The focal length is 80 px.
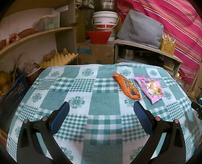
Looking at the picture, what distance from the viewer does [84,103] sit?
0.683 feet

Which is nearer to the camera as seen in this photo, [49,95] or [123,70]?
[49,95]

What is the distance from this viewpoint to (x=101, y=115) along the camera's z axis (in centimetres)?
17.9

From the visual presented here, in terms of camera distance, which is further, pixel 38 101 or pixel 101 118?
pixel 38 101

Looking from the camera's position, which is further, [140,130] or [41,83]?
[41,83]

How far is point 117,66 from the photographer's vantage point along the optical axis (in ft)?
1.127

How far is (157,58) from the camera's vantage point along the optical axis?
721mm

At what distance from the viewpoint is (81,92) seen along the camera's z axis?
9.46 inches

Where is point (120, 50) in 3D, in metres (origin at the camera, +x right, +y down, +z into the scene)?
(0.213, -0.343, 0.783)

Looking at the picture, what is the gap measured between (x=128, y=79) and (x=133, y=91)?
3.09 inches

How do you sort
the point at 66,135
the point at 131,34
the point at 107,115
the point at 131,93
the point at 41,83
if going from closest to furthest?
the point at 66,135, the point at 107,115, the point at 131,93, the point at 41,83, the point at 131,34

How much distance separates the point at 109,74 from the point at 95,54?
0.398 meters

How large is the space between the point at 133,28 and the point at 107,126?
2.784 ft

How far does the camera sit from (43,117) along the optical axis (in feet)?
0.200

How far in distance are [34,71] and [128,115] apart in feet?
1.698

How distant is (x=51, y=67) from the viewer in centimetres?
35.9

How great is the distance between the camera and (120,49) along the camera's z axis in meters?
0.778

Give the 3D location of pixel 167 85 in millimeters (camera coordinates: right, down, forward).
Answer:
(296, 16, 259)

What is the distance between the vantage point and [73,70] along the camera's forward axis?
1.083 ft

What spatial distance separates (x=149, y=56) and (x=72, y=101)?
0.978 m

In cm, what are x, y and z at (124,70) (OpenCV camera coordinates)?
(10.6, -5.3, 33.7)

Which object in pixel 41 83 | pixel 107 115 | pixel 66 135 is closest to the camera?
pixel 66 135

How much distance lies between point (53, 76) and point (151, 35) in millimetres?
852
